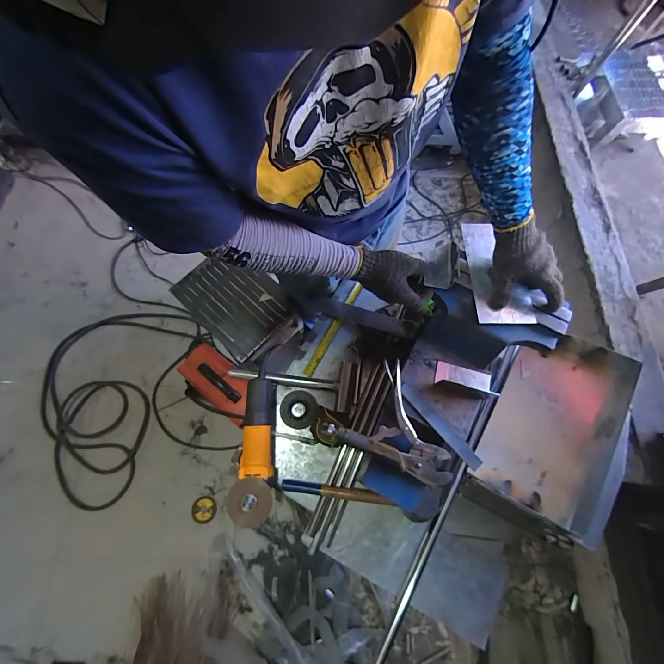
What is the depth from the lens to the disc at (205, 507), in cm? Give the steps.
Opposite edges: (203, 495), (203, 524)
Physical size across the view ~ 10.5 cm
Apparent size = 524 - 495 = 29 px
Focal length ~ 320 px
Distance = focal length * physical size / apparent size = 320 * 10.5 / 29 = 115.9 cm
